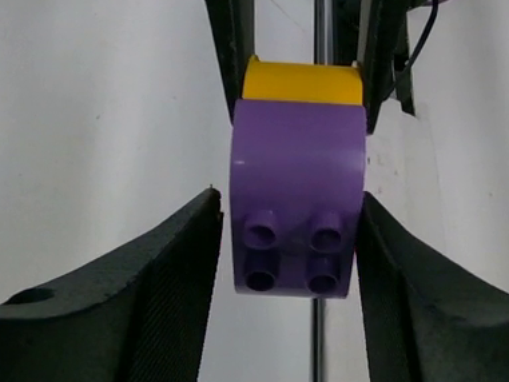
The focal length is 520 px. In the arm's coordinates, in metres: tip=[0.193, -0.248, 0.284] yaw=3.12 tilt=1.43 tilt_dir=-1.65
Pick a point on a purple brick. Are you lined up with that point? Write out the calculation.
Purple brick: at (297, 202)
Where the gripper would land if lowered straight down: (286, 200)
Offset right in the picture ≈ -0.006 m (measured in the arm's xy plane; from this camera angle, the point appears right of the landing spot)
Offset up in the picture ≈ -0.011 m
Picture right, in the arm's axes = (cos(yaw), sin(yaw)) = (cos(3.12), sin(3.12)) = (-1.000, 0.022)
Picture up, in the arm's axes = (-sin(yaw), cos(yaw)) = (-0.022, -1.000)
Move = offset right × picture right + offset up × picture up = -0.006 × (-1.000, 0.022) + (-0.011) × (-0.022, -1.000) = (0.006, 0.011) m
Goal = tip + move = (0.193, -0.248) + (0.006, 0.011) = (0.199, -0.237) m
Length of the move = √(0.006² + 0.011²) = 0.013 m
Lined up (within 0.02 m)? 0.013 < 0.02, so yes
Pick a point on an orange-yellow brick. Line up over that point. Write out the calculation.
Orange-yellow brick: at (301, 83)
Where the gripper would land if lowered straight down: (286, 200)
Offset right in the picture ≈ -0.006 m (measured in the arm's xy plane; from this camera angle, the point appears right of the landing spot)
Offset up in the picture ≈ 0.021 m
Picture right, in the arm's axes = (cos(yaw), sin(yaw)) = (cos(3.12), sin(3.12)) = (-1.000, 0.022)
Picture up, in the arm's axes = (-sin(yaw), cos(yaw)) = (-0.022, -1.000)
Move = offset right × picture right + offset up × picture up = -0.006 × (-1.000, 0.022) + 0.021 × (-0.022, -1.000) = (0.006, -0.021) m
Goal = tip + move = (0.193, -0.248) + (0.006, -0.021) = (0.199, -0.269) m
Length of the move = √(0.006² + (-0.021)²) = 0.022 m
Lined up before moving (within 0.02 m)? 0.022 ≥ 0.02, so no
